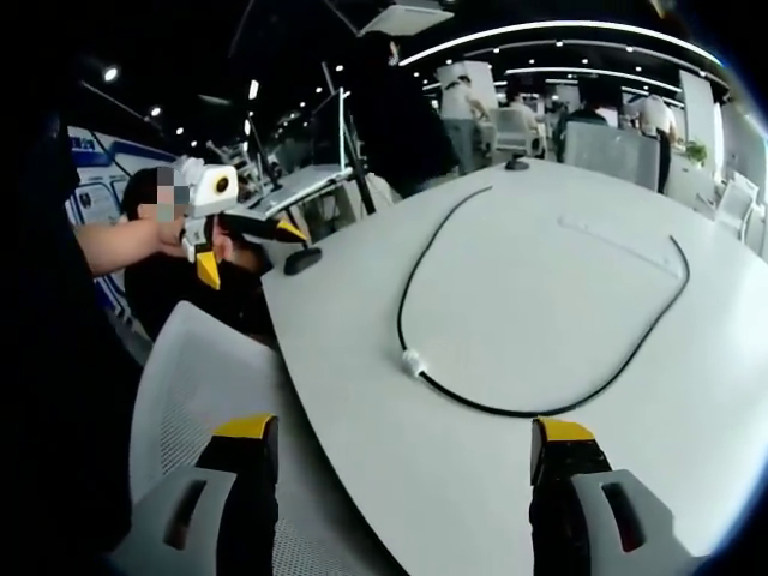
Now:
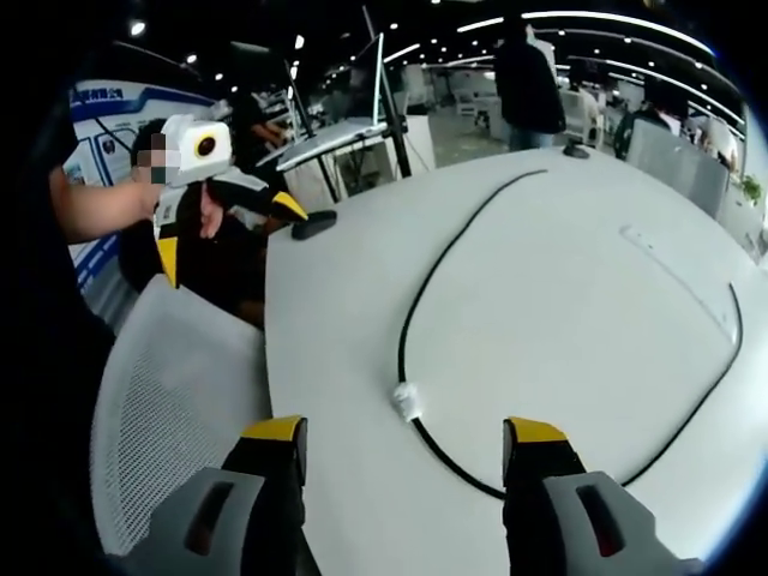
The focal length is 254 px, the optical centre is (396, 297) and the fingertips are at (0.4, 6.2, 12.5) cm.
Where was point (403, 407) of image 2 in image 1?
[410, 367]
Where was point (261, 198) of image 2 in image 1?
[266, 227]
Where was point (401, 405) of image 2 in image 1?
[408, 365]
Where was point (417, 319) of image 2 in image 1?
[406, 309]
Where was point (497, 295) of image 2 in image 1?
[464, 282]
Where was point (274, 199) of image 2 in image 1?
[278, 226]
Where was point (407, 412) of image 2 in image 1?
[414, 369]
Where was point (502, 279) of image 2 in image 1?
[466, 271]
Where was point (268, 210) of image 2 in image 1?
[273, 235]
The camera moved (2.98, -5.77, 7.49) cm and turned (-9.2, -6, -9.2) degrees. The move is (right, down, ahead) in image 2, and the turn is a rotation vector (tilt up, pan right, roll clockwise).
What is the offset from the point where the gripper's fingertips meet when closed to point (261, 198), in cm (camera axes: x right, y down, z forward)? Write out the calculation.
In image 1: (266, 227)
Lens distortion: too large to triangulate
Depth ≈ 23.9 cm
Right of the camera ≈ -15.1 cm
Down from the camera ≈ -11.1 cm
Offset = (right, down, depth) − fingertips = (-15.1, -11.1, 23.9) − (0.4, 6.2, 12.5) = (-15.5, -17.3, 11.4) cm
Between the fingers? no
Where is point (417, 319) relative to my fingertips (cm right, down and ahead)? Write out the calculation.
In image 1: (406, 309)
Lens distortion: small
Corrected for the turn = (406, 309) rotated by (9.2, 6, 9.2) degrees = (434, 272)
Parallax in y = 272 − 319 = -47 px
Pixels from centre = 272 − 297 = -25 px
Depth = (focal length × move down − pixels from centre × move ahead) ÷ parallax = (254 × (-5.77) − (-25) × 7.49) ÷ (-47) = (-1465.58 − (-187.25)) ÷ (-47) = -1278.33 ÷ (-47) = 27.2 cm
Right of the camera = (x − centre x) × depth ÷ focal length = (417 − 396) × 27.2 ÷ 254 = 2.2 cm
Down from the camera = (y − centre y) × depth ÷ focal length = (319 − 297) × 27.2 ÷ 254 = 2.4 cm
Offset = (right, down, depth) − fingertips = (2.2, 2.4, 27.2) − (0.4, 6.2, 12.5) = (1.8, -3.8, 14.7) cm
Between the fingers? no
